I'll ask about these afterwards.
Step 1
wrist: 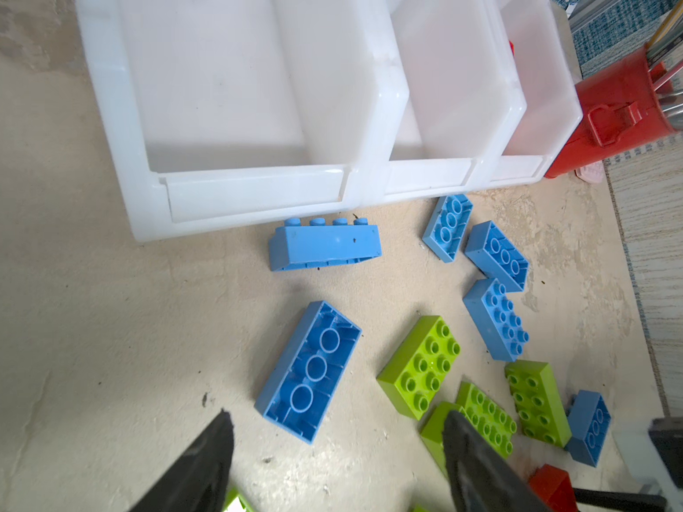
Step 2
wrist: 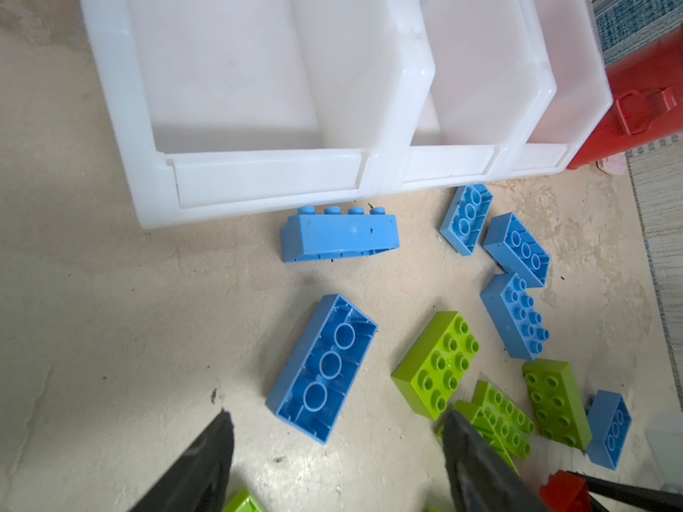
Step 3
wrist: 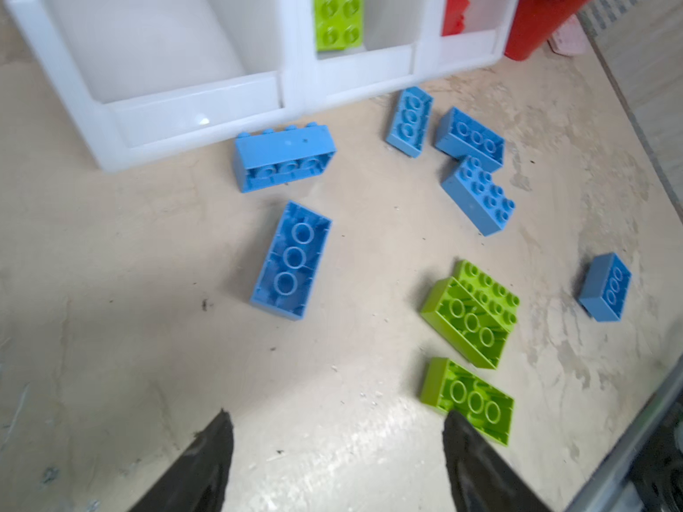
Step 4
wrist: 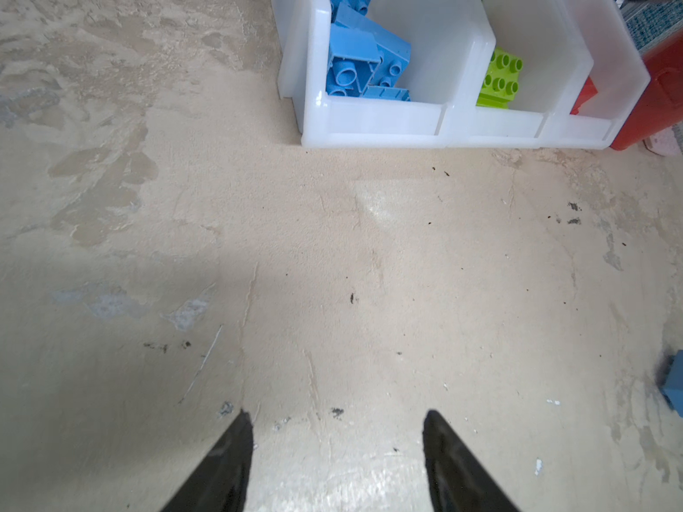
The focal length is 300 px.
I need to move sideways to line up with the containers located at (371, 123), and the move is 24 millimetres to the right.
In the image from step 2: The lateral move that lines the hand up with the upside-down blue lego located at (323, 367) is 7 millimetres to the left.
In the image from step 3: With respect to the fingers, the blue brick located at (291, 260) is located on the left.
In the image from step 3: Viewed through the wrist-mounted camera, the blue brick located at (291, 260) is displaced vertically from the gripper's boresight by 1 millimetre up.
